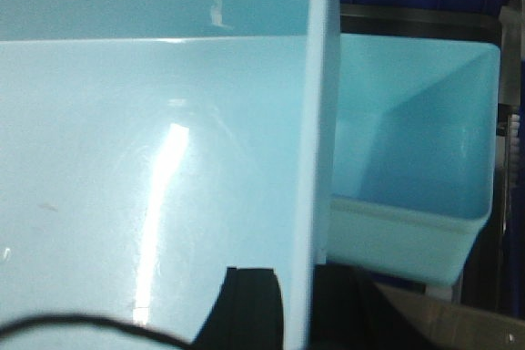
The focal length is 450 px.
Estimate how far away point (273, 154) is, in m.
0.212
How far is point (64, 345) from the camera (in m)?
0.195
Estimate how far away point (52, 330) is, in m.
0.199
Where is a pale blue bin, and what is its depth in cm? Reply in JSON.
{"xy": [415, 126], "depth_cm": 58.0}
